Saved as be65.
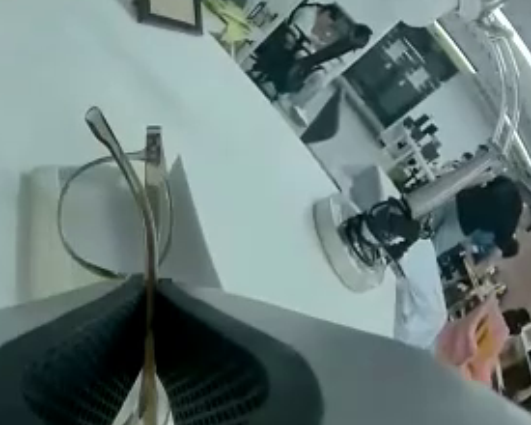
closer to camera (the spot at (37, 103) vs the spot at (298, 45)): the spot at (37, 103)
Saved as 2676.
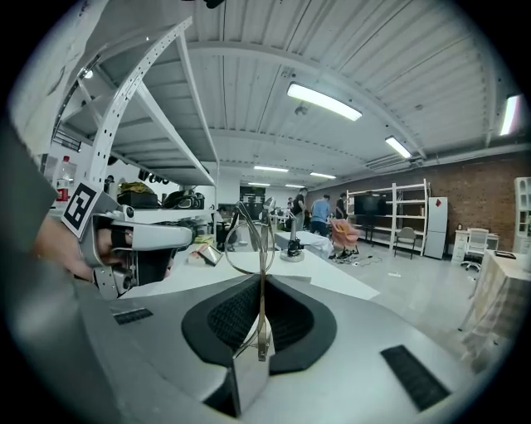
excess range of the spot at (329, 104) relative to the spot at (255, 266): 67.3 cm
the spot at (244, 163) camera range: 445.4 cm
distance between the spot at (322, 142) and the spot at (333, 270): 342.6 cm
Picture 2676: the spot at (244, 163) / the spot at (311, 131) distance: 268.0 cm
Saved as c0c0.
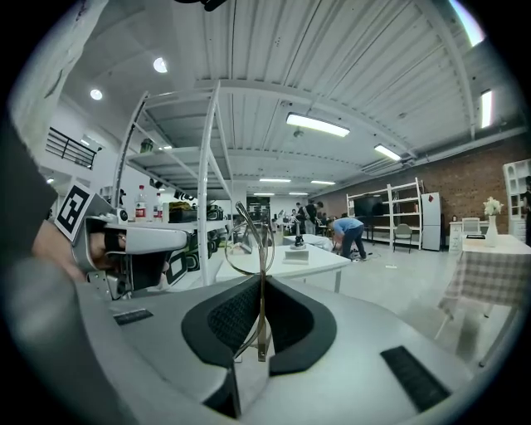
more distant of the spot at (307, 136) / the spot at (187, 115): the spot at (307, 136)
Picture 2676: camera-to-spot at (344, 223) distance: 317.8 cm
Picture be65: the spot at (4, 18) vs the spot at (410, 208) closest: the spot at (4, 18)
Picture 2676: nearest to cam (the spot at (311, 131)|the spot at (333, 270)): the spot at (333, 270)
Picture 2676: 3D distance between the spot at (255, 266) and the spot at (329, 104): 210.9 cm
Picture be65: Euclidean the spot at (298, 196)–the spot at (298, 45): 241.2 cm
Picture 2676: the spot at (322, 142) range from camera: 293.1 cm
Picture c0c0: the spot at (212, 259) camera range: 115.3 cm
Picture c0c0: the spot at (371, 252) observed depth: 274.3 cm
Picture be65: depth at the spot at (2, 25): 15.0 cm
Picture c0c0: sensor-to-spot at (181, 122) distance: 80.5 cm
